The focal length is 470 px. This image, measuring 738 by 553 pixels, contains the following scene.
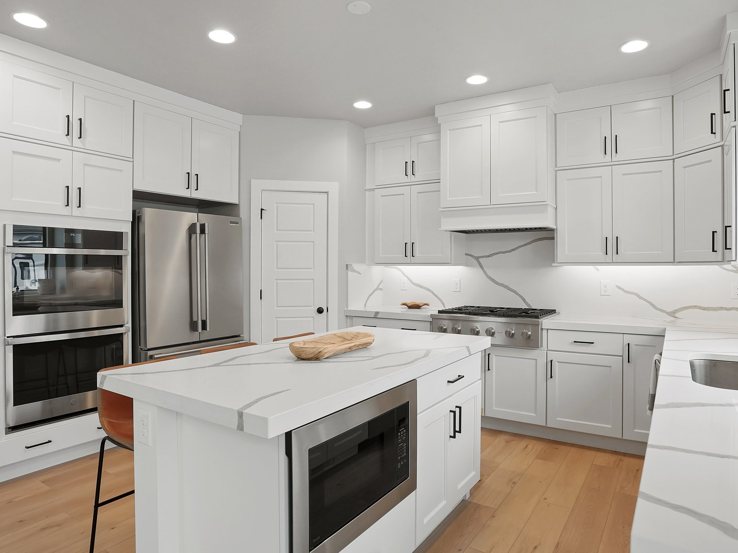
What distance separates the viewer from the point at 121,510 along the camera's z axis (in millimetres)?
2574

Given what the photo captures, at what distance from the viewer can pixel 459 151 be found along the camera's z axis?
393cm

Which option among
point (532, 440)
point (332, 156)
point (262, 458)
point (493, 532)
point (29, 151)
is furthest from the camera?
point (332, 156)

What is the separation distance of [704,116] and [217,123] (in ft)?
12.0

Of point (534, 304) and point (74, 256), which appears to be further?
point (534, 304)

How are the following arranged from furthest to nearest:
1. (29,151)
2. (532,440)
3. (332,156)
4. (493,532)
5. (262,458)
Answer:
(332,156)
(532,440)
(29,151)
(493,532)
(262,458)

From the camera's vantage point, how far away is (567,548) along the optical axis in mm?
2124

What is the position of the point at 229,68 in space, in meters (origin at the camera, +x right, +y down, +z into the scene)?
(-0.95, -1.43, 3.28)

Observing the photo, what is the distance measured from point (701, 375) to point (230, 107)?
3.83m

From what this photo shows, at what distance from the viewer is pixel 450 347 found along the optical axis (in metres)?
2.24

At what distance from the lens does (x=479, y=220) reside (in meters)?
3.86

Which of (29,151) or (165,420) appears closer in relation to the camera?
(165,420)

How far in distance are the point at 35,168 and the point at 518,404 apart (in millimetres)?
3673

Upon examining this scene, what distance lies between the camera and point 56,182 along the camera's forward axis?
3124 millimetres

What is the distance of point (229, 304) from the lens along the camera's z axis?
402cm

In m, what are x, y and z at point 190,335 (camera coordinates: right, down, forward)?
(-1.39, 0.46, 3.76)

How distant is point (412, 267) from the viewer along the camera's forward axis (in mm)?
4708

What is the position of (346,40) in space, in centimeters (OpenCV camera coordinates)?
(-13, -144, 287)

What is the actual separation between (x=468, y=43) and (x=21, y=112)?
2.77 m

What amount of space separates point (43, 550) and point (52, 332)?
4.52 feet

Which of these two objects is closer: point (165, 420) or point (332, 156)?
point (165, 420)

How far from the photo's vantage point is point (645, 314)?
356 cm

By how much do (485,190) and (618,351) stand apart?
61.9 inches
